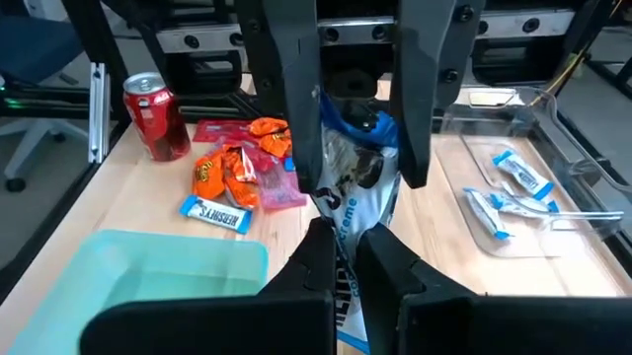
Checking: how far is the blue-and-white wrapped candy at (357, 169) from my camera right now, in metres? Leave out the unit. Answer: 0.096
Checking: how far is the spot at pixel (386, 250) from my camera right now, in metres? Leave out the unit. Answer: 0.079
Checking: how far is the spot at pixel (497, 44) from my camera right now, in metres? Leave out the unit. Answer: 0.145
Checking: how far is the spot at pixel (27, 280) from my camera right now, in metres? Leave out the unit. Answer: 0.353
